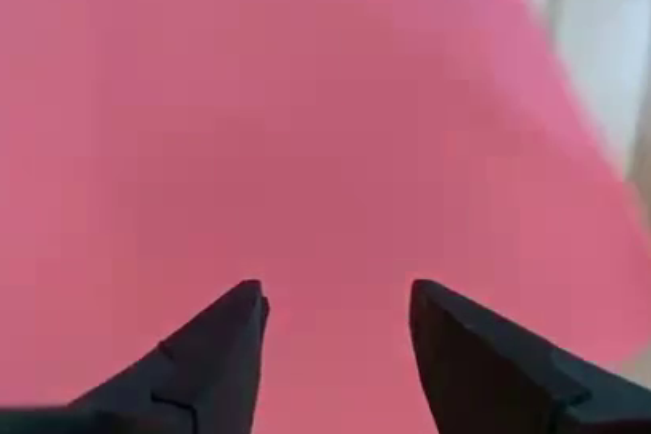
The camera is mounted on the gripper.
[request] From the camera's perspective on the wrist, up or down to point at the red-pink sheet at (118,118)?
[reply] up
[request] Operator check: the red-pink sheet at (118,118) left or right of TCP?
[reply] left
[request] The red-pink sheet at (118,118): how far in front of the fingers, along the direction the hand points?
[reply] about 5.4 cm
